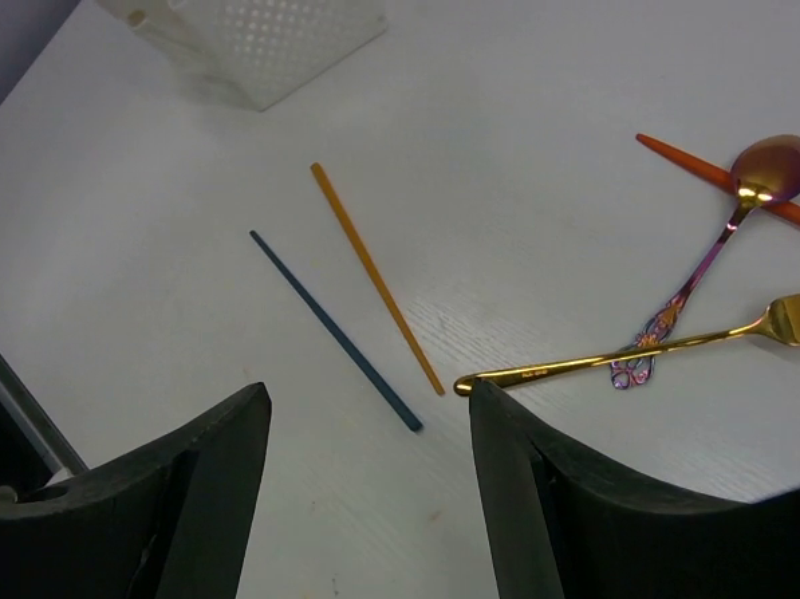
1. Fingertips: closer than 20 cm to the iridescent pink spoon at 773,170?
No.
